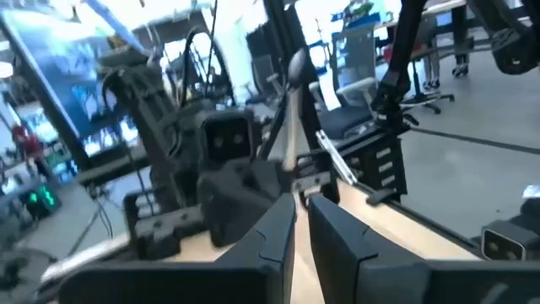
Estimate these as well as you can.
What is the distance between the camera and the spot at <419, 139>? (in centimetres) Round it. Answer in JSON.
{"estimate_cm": 261}
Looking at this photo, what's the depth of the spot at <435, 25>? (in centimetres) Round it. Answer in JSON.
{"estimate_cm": 305}
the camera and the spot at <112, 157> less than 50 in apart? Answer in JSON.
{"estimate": true}
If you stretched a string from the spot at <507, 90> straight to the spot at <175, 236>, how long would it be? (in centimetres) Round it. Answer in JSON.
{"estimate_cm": 387}
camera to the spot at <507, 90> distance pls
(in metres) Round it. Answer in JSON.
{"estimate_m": 2.95}
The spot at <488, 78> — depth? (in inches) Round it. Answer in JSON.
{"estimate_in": 137}
